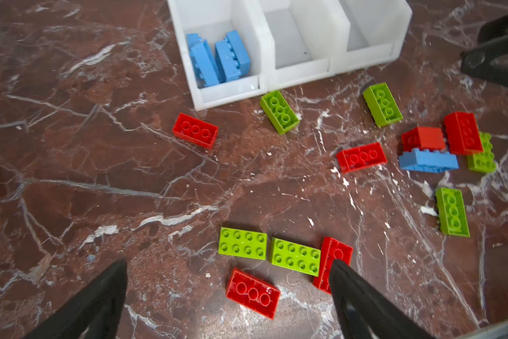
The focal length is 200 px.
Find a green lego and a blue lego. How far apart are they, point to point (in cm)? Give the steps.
Green lego: pixel (385, 112), depth ≈ 33.5 cm
Blue lego: pixel (423, 161), depth ≈ 30.5 cm
Offset across the image ≈ 8.3 cm
Depth offset = 33.5 - 30.5 = 3.0 cm
Distance = sqrt(offset across the image^2 + depth offset^2) = sqrt(8.3^2 + 3.0^2) = 8.8 cm
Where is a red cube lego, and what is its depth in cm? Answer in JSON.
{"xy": [335, 249], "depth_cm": 27.6}
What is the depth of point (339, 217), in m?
0.310
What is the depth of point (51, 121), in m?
0.330
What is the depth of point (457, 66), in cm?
39.3
